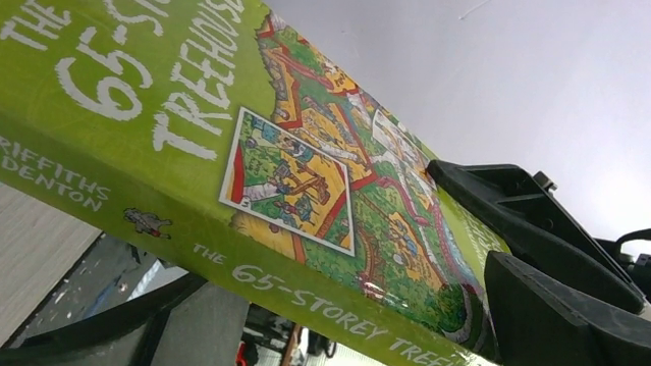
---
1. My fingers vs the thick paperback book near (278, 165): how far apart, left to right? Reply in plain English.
The side-to-side move that centers the gripper on the thick paperback book near (278, 165) is 2.2 centimetres left.
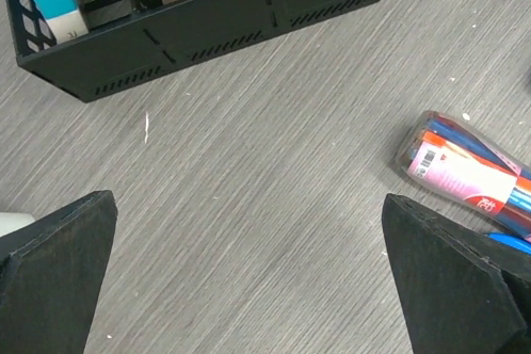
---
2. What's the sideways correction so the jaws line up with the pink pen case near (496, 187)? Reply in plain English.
The off-center distance of the pink pen case near (496, 187) from the gripper centerline is 15.1 centimetres right.
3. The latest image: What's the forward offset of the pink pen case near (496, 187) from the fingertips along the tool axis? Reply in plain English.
The gripper's remaining advance to be level with the pink pen case near (496, 187) is 7.8 centimetres.
